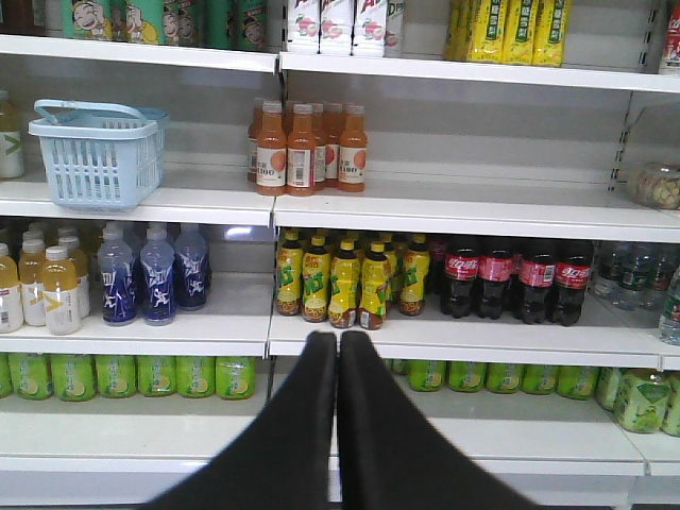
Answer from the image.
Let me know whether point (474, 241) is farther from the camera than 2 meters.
No
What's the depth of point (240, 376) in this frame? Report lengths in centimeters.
133.5 centimeters.
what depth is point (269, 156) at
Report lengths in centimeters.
112.5 centimeters or so.
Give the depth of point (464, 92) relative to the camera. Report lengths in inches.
Point (464, 92) sits about 52.8 inches away.
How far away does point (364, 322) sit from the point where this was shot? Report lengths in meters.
About 1.216 meters from the camera.
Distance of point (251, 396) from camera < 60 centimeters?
No
